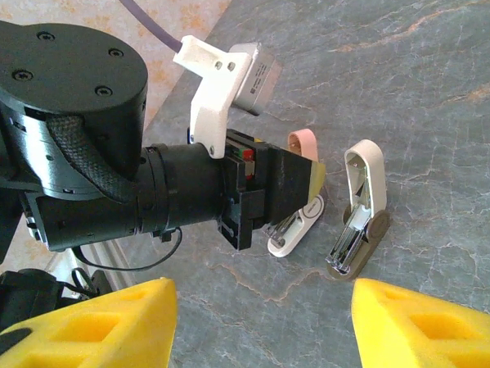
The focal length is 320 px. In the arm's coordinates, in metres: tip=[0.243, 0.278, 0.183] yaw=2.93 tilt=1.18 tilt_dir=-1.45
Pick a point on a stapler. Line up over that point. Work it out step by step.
Stapler: pixel (366, 216)
Where the gripper would land: (428, 348)
Offset right in the image ~ -0.015 m
Offset up in the image ~ 0.088 m
Image right, in the arm's axes = (cos(yaw), sin(yaw)) = (cos(2.93), sin(2.93)) = (-0.978, 0.210)
Image up, in the arm's axes = (-sin(yaw), cos(yaw)) = (-0.210, -0.978)
Move = offset right * image right + offset up * image up = -0.015 * (-0.978, 0.210) + 0.088 * (-0.210, -0.978) = (-0.004, -0.089) m
Target = tip + move = (0.243, 0.278) + (-0.004, -0.089) = (0.239, 0.189) m
Length of the move = sqrt((-0.004)**2 + (-0.089)**2) = 0.089 m
Already lined up (within 0.02 m)? 0.089 >= 0.02, so no
